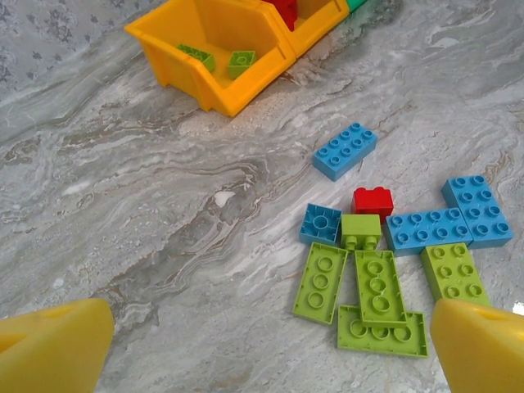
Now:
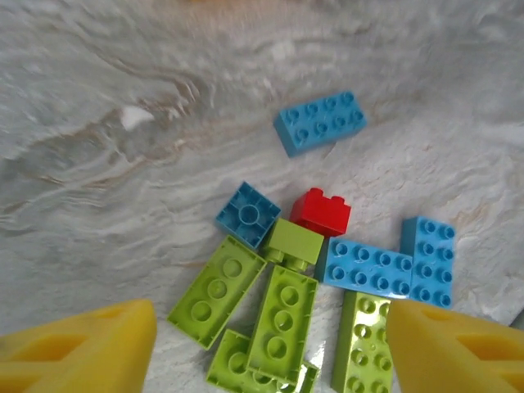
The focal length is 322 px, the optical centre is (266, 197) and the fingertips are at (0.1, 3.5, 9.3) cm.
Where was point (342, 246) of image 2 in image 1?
[397, 219]
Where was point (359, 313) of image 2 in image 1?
[435, 260]
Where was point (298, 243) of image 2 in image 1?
[362, 224]
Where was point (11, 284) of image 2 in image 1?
[185, 325]
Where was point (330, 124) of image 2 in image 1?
[351, 147]
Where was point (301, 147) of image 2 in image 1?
[338, 169]
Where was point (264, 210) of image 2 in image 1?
[330, 216]
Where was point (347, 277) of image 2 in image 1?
[412, 238]
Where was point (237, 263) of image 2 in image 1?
[326, 259]
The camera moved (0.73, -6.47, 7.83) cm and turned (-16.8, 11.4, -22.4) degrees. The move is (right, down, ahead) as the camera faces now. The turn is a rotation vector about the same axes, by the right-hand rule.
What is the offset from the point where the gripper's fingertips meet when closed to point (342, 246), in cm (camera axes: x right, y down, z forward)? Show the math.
Same point in image 1: (397, 219)
Lens distortion: small
With the camera's turn undone = (397, 219) rotated by (16.8, -11.4, 22.4) degrees = (329, 161)
Parallax in y = 161 − 246 = -85 px
Pixels from centre = 161 − 197 = -36 px
Depth = (focal length × move down − pixels from centre × move ahead) ÷ parallax = (322 × (-6.47) − (-36) × 7.83) ÷ (-85) = (-2083.34 − (-281.88)) ÷ (-85) = -1801.46 ÷ (-85) = 21.2 cm
Right of the camera = (x − centre x) × depth ÷ focal length = (342 − 266) × 21.2 ÷ 322 = 5.0 cm
Down from the camera = (y − centre y) × depth ÷ focal length = (246 − 197) × 21.2 ÷ 322 = 3.2 cm
Offset = (right, down, depth) − fingertips = (5.0, 3.2, 21.2) − (0.1, 3.5, 9.3) = (4.9, -0.3, 11.9) cm
Would the fingertips close on that exact spot? no
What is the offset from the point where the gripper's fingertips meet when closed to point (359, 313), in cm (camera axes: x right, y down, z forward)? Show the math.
Same point in image 1: (435, 260)
Lens distortion: small
With the camera's turn undone = (435, 260) rotated by (16.8, -11.4, 22.4) degrees = (342, 207)
Parallax in y = 207 − 313 = -106 px
Pixels from centre = 207 − 197 = 10 px
Depth = (focal length × move down − pixels from centre × move ahead) ÷ parallax = (322 × (-6.47) − 10 × 7.83) ÷ (-106) = (-2083.34 − 78.3) ÷ (-106) = -2161.64 ÷ (-106) = 20.4 cm
Right of the camera = (x − centre x) × depth ÷ focal length = (359 − 266) × 20.4 ÷ 322 = 5.9 cm
Down from the camera = (y − centre y) × depth ÷ focal length = (313 − 197) × 20.4 ÷ 322 = 7.3 cm
Offset = (right, down, depth) − fingertips = (5.9, 7.3, 20.4) − (0.1, 3.5, 9.3) = (5.8, 3.8, 11.1) cm
Would the fingertips close on that exact spot? no
